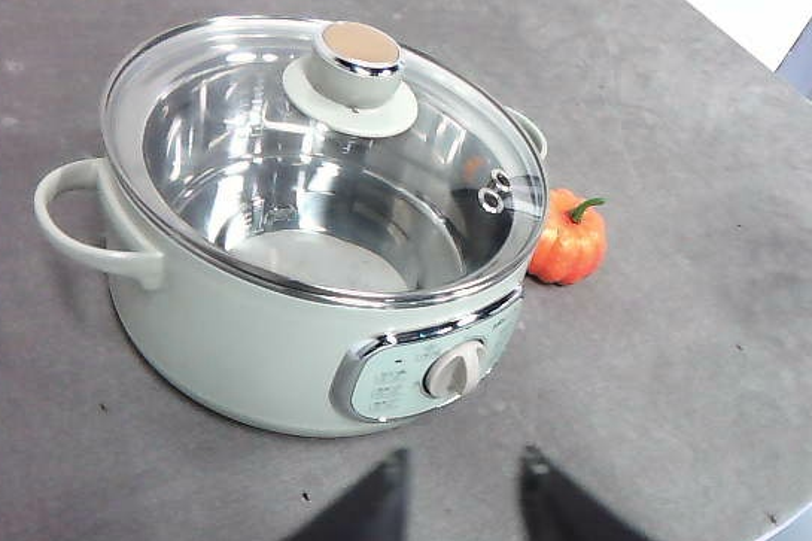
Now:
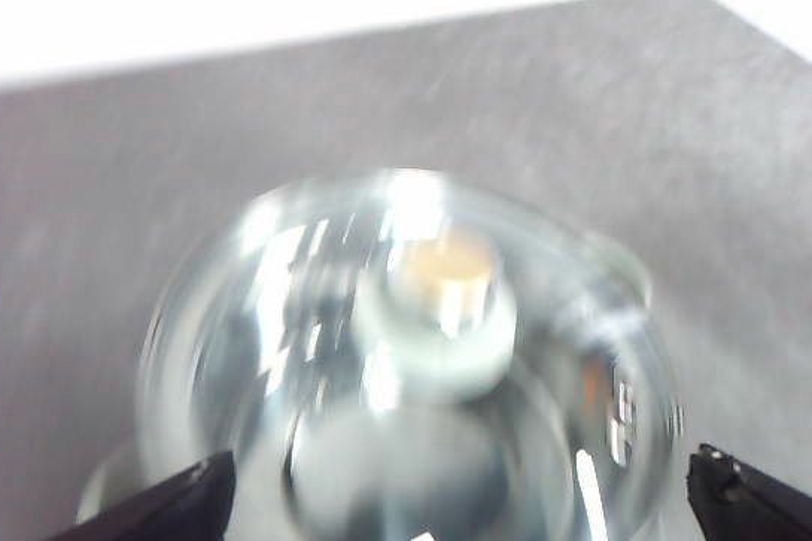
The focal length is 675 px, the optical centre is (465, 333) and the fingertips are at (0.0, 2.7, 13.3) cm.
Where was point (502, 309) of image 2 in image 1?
[402, 96]
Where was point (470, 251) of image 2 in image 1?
[380, 39]
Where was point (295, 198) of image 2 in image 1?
[247, 19]
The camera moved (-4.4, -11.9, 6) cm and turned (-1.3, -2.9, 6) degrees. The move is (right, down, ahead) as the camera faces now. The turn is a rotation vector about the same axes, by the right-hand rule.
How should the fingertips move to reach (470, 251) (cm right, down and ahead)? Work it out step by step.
In image 1: (380, 39)
Lens distortion: small
Without the rotation = (380, 39) rotated by (1.3, 2.9, -6) degrees = (383, 31)
Parallax in y = 31 - 251 = -220 px
Pixels from centre = 31 - 333 = -302 px
Depth = (focal length × move down - pixels from centre × move ahead) / parallax = (675 × (-11.9) - (-302) × 6) / (-220) = (-8032.5 - (-1812)) / (-220) = -6220.5 / (-220) = 28.3 cm
Right of the camera = (x - centre x) × depth / focal length = (470 - 465) × 28.3 / 675 = 0.2 cm
Down from the camera = (y - centre y) × depth / focal length = (251 - 333) × 28.3 / 675 = -3.4 cm
From the fingertips = (right, down, depth) - fingertips = (0.2, -3.4, 28.3) - (0.0, 2.7, 13.3) = (0.2, -6.1, 15.0) cm
Would the fingertips close on that exact spot? no
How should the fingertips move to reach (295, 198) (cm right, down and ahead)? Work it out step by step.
In image 1: (247, 19)
Lens distortion: small
Without the rotation = (247, 19) rotated by (1.3, 2.9, -6) degrees = (250, 28)
Parallax in y = 28 - 198 = -170 px
Pixels from centre = 28 - 333 = -305 px
Depth = (focal length × move down - pixels from centre × move ahead) / parallax = (675 × (-11.9) - (-305) × 6) / (-170) = (-8032.5 - (-1830)) / (-170) = -6202.5 / (-170) = 36.5 cm
Right of the camera = (x - centre x) × depth / focal length = (295 - 465) × 36.5 / 675 = -9.2 cm
Down from the camera = (y - centre y) × depth / focal length = (198 - 333) × 36.5 / 675 = -7.3 cm
From the fingertips = (right, down, depth) - fingertips = (-9.2, -7.3, 36.5) - (0.0, 2.7, 13.3) = (-9.2, -10.0, 23.2) cm
Would the fingertips close on that exact spot? no
